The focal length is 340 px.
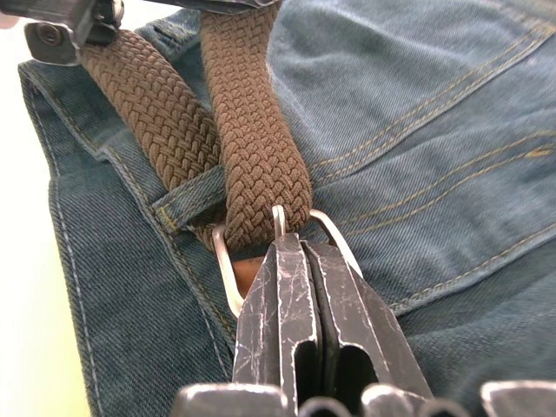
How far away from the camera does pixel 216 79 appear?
12.4 cm

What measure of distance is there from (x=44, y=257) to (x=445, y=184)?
16.1 cm

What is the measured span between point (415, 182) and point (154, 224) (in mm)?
103

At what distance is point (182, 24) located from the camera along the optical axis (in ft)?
0.590

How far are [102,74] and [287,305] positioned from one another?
0.121m

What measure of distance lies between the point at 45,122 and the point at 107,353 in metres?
0.115

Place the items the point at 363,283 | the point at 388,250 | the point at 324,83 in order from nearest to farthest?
the point at 363,283
the point at 388,250
the point at 324,83

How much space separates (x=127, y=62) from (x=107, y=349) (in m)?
0.106

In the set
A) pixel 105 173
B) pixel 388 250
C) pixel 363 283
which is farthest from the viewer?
pixel 105 173

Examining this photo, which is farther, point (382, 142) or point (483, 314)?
point (382, 142)

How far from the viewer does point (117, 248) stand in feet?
0.420

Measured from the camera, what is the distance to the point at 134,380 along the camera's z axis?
0.107 metres

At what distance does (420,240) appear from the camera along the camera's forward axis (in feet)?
0.401

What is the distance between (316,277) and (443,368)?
55mm

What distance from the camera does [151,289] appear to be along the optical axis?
0.122 meters

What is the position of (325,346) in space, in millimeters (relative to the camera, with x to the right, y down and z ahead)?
(8, 25, 61)

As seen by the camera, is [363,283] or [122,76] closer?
[363,283]

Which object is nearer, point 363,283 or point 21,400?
point 363,283

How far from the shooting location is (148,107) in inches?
5.16

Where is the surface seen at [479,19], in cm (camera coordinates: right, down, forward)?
(11.3, -10.7, 19.1)

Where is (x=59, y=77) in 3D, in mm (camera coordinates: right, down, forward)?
(-105, -62, 161)

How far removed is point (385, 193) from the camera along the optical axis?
0.135m

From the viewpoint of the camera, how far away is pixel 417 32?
191 mm
